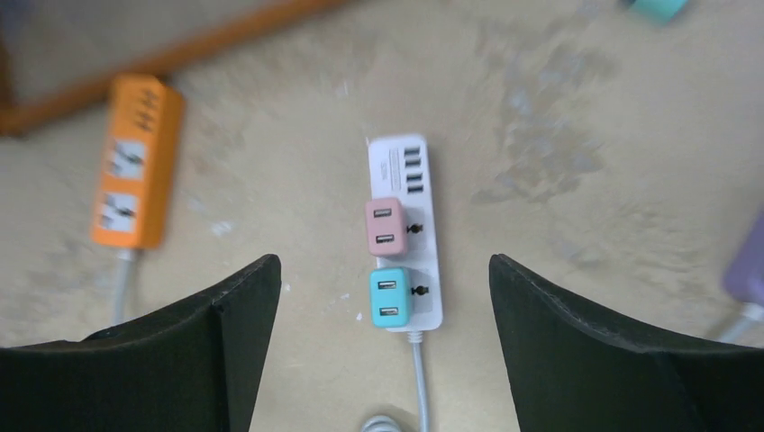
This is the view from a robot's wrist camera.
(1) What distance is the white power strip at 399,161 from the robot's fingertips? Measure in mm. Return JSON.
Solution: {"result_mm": 185}
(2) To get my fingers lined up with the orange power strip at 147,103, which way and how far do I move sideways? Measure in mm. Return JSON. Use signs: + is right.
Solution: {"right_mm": -224}
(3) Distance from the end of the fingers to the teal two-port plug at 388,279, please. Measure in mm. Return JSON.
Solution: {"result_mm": 122}
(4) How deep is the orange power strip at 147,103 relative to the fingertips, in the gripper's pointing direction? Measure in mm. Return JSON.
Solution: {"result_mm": 231}
